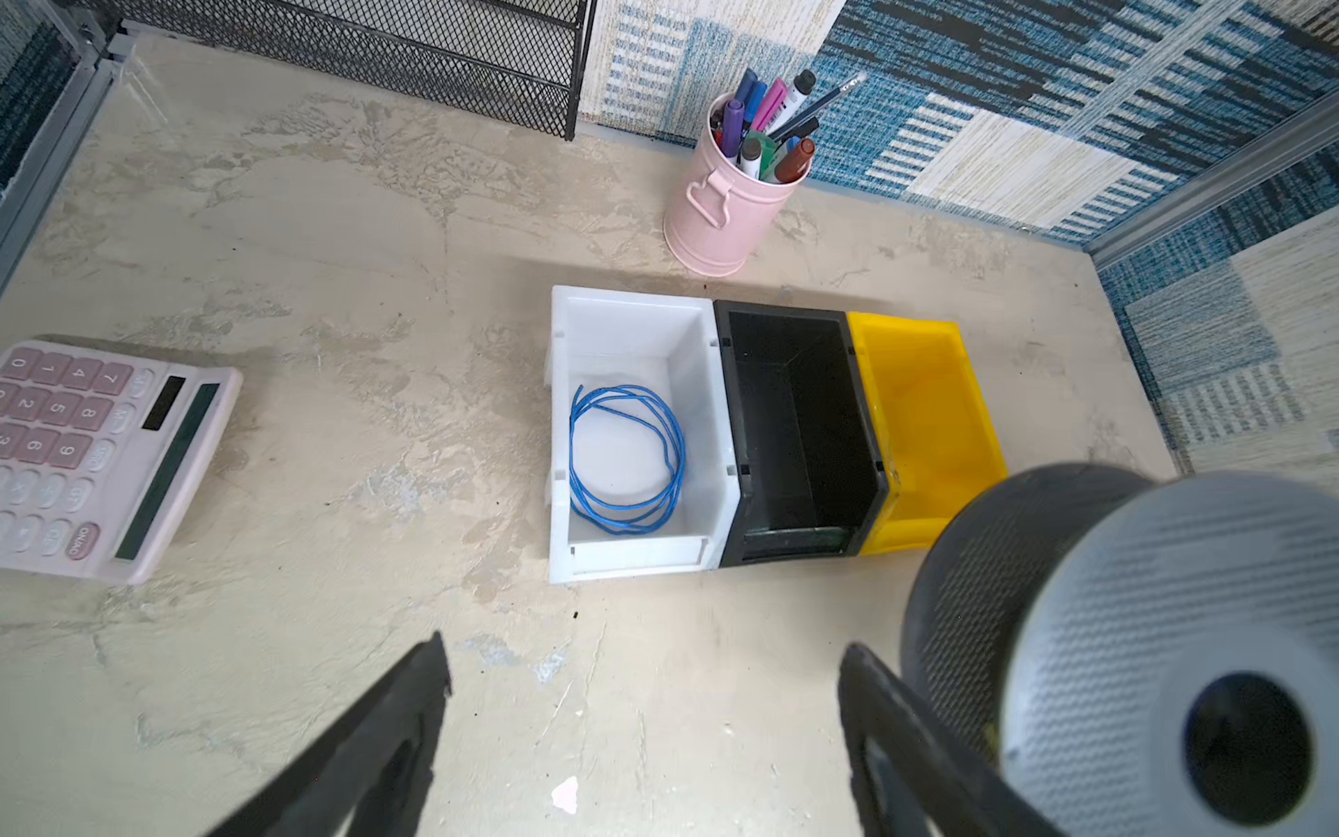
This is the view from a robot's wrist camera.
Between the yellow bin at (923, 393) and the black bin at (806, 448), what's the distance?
About 122 mm.
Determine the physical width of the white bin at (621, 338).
I'd put it at 120 mm.
